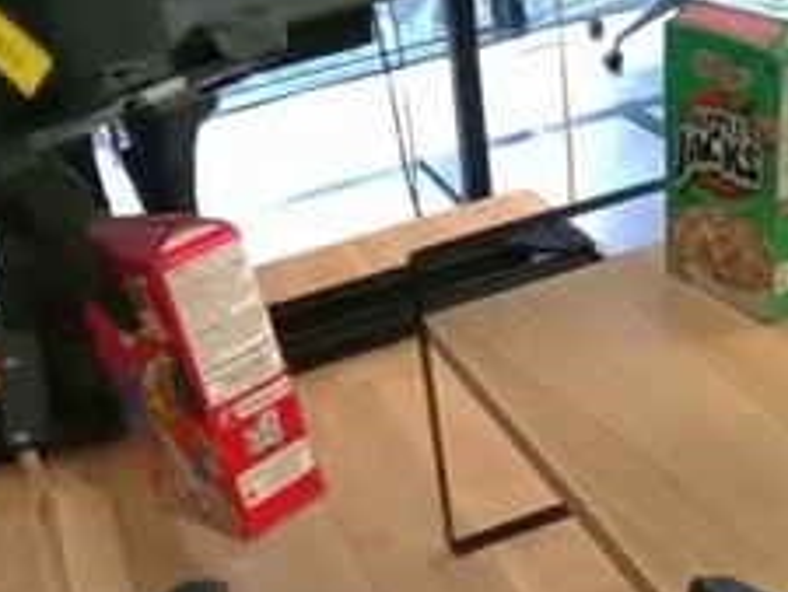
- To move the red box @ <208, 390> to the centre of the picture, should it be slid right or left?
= right
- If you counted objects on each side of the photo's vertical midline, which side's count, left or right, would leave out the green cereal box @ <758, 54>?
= left
